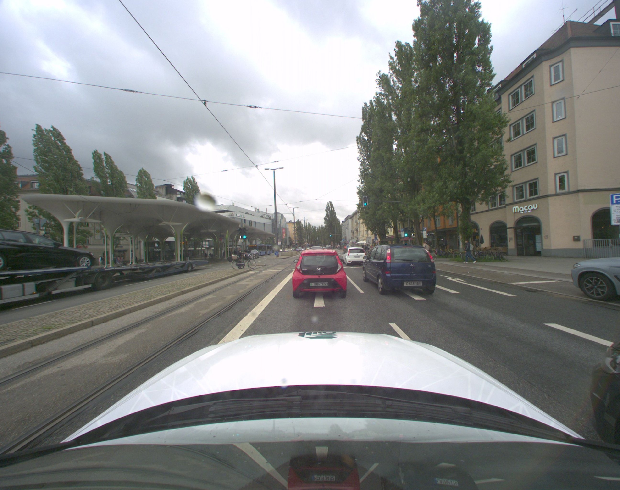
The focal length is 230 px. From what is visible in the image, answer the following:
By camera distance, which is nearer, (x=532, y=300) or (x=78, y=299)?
(x=532, y=300)

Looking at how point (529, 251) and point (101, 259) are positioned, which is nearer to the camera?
point (101, 259)

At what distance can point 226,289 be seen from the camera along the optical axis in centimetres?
862

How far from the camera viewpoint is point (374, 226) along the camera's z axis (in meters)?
46.4

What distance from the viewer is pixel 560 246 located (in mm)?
19137

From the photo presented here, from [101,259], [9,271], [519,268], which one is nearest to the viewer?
[9,271]

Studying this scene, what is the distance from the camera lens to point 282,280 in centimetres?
1046

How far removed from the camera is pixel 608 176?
18.0m

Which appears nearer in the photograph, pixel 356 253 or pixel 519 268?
pixel 519 268

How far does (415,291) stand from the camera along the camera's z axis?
7223 mm

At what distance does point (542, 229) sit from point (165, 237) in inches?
2807

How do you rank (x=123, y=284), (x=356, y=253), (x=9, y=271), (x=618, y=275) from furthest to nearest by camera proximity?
(x=356, y=253)
(x=123, y=284)
(x=9, y=271)
(x=618, y=275)

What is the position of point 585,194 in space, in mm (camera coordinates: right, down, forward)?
(21004, -3757, 17995)

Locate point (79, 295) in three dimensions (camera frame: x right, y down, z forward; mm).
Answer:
(-9146, 2002, 9039)

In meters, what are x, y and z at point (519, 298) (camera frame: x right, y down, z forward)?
(5.74, 1.52, 6.50)

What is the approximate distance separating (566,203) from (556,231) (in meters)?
2.31

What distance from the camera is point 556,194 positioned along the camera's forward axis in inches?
753

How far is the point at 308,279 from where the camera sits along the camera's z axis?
6544 mm

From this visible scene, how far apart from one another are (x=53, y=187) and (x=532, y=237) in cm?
7260

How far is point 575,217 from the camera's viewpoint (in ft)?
60.0

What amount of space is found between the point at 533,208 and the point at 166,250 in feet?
280

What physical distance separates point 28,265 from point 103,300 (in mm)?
3653

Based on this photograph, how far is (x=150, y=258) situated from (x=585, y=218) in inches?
3120
